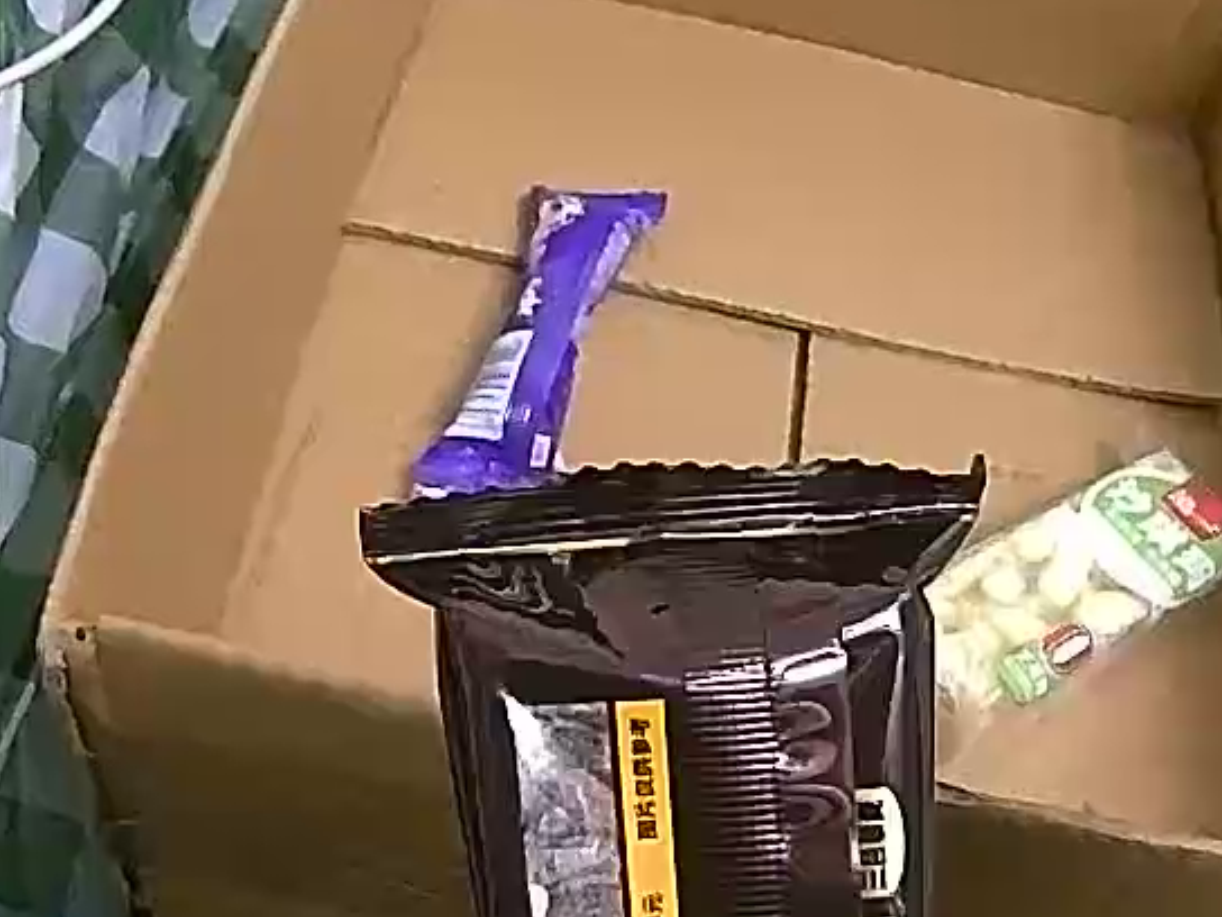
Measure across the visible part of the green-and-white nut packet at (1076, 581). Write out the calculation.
Real size ≈ 3.9 cm
Endpoints: (1033, 514), (1117, 644)
Size in the image = √((1117 − 1033)² + (644 − 514)²) = 155 px
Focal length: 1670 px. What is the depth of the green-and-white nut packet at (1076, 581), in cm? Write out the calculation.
Distance from the camera = focal length × real size / size in the image = 1670 × 3.9 / 155 = 42.0 cm
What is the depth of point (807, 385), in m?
0.462
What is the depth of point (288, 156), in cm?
38.1
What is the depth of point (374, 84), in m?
0.463
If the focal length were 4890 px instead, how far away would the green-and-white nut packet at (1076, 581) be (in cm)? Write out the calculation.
Distance from the camera = focal length × real size / size in the image = 4890 × 3.9 / 155 = 123.0 cm
